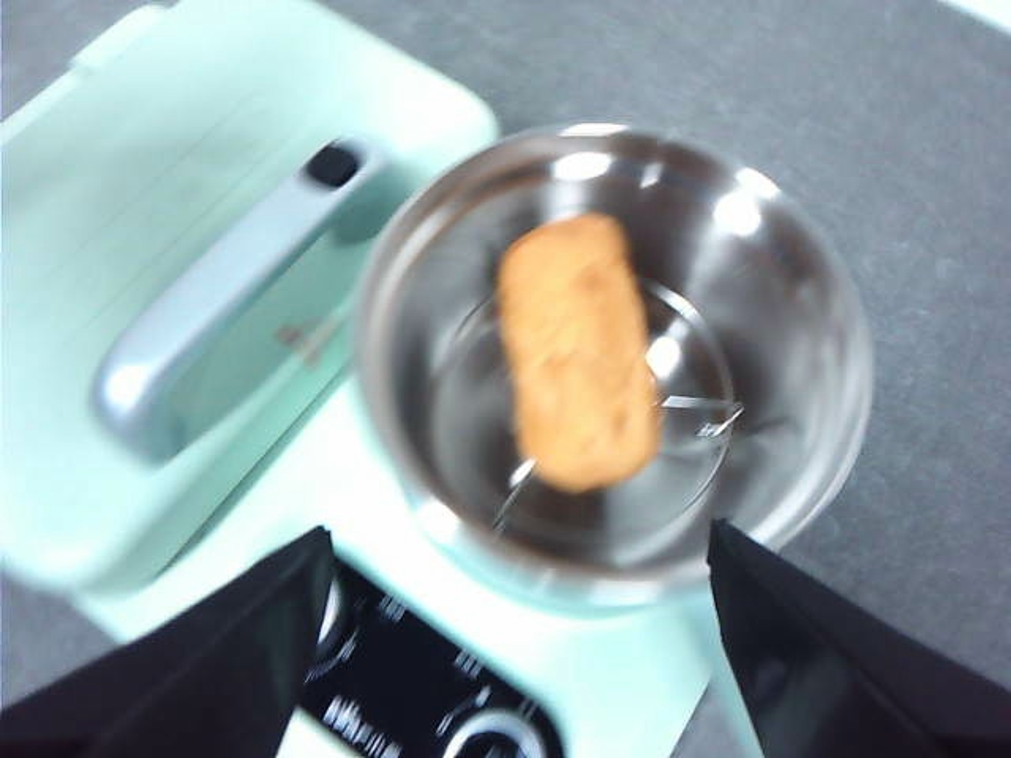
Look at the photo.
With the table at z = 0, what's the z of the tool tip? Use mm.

209

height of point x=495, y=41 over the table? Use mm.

0

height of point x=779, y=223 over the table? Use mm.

147

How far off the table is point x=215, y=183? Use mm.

88

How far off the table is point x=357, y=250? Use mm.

90

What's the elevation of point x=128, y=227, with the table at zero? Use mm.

89

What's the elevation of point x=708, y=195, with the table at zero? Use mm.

140

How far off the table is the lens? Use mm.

334

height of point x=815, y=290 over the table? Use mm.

142

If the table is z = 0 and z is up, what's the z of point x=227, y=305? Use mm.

124

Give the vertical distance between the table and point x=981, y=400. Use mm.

0

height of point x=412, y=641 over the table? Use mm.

58

